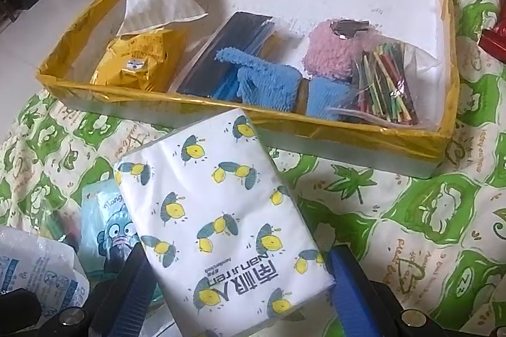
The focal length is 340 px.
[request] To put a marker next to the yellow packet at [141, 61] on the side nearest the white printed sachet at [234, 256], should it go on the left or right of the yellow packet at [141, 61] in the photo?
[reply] right
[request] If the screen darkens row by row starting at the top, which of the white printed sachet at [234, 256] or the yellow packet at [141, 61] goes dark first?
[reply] the yellow packet
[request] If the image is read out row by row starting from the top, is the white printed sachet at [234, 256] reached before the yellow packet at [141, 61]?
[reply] no
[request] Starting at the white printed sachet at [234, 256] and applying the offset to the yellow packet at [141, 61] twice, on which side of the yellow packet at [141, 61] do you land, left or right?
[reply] left
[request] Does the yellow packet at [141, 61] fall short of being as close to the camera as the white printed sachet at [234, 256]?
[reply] yes
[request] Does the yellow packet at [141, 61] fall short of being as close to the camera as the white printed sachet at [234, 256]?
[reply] yes
